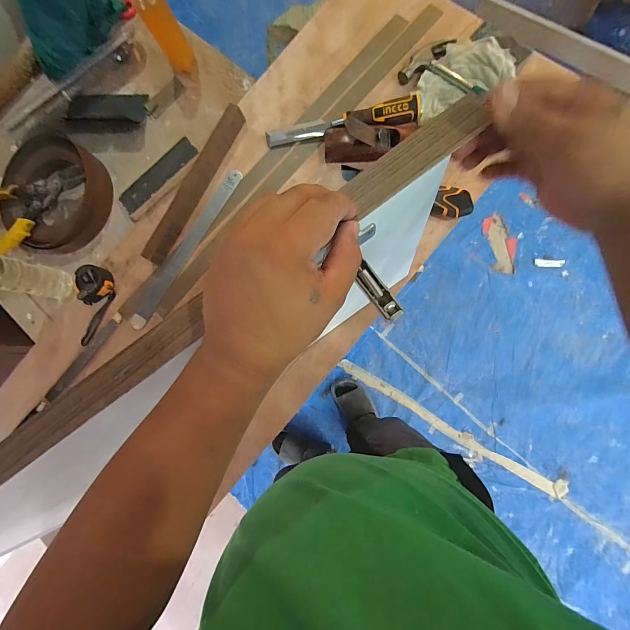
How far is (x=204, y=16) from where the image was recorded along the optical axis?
151.9 centimetres

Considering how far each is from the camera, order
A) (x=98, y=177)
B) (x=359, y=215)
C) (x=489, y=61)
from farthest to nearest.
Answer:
(x=98, y=177) → (x=489, y=61) → (x=359, y=215)

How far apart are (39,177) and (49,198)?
0.067m

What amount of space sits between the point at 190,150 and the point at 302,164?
0.206 metres

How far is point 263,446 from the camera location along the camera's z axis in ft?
1.793

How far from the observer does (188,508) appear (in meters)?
0.214

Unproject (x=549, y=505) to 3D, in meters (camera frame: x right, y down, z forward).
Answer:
(0.806, 0.656, 1.127)

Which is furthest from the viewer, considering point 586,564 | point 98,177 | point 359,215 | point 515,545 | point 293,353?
point 586,564

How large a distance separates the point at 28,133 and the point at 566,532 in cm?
184.3

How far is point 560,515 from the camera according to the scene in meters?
1.117

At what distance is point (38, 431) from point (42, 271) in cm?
44.0

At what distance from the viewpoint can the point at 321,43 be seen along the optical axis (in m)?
0.611

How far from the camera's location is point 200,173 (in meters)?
0.591

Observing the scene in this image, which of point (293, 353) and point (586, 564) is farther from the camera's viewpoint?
point (586, 564)

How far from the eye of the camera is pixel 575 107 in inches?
8.49

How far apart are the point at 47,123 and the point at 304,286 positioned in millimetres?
783

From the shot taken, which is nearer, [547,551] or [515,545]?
[515,545]

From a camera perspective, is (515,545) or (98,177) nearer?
(515,545)

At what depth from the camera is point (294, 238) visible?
17.9cm

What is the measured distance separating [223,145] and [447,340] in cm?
102.9

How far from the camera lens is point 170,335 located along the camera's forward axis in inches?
9.77

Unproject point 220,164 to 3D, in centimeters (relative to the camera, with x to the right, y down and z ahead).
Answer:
(-17.3, -27.6, 60.1)

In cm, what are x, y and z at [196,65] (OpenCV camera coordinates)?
(-23.3, -49.0, 64.3)
